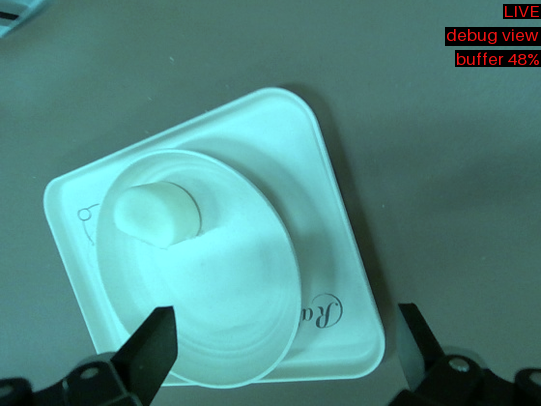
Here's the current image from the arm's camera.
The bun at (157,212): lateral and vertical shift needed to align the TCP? left 4 inches / up 1 inch
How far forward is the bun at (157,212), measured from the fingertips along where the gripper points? ~5 inches
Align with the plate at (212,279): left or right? left
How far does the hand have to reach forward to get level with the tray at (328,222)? ~4 inches
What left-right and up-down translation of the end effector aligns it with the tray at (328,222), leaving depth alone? right 1 inch / up 0 inches
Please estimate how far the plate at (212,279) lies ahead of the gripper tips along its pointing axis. ~6 inches
